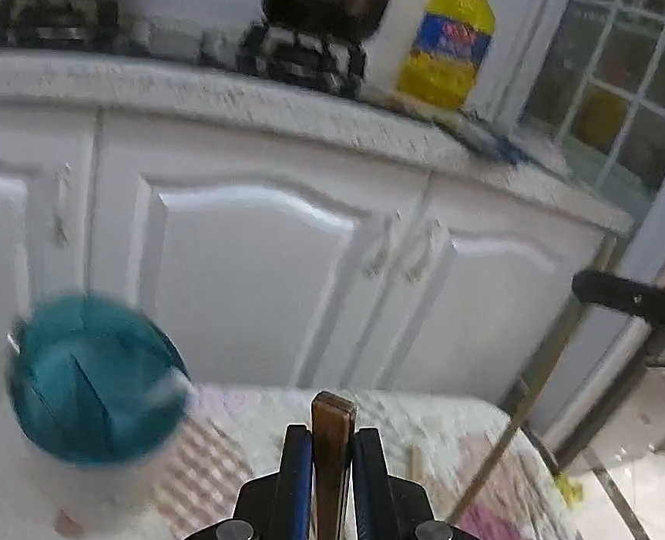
<question>Which one is more distant from the lens: point (559,451) or the blue-rimmed holder at (96,381)?</question>
<answer>I think point (559,451).</answer>
<question>Who's farther from the camera here, point (39,127) or point (618,420)?</question>
<answer>Point (618,420) is deeper.</answer>
<question>Find the distance between point (589,41) and the camera.</question>
<answer>95.9 centimetres.</answer>
<question>Would you say point (492,327) or point (175,302) is farther from the camera?</question>
<answer>Point (492,327) is deeper.</answer>
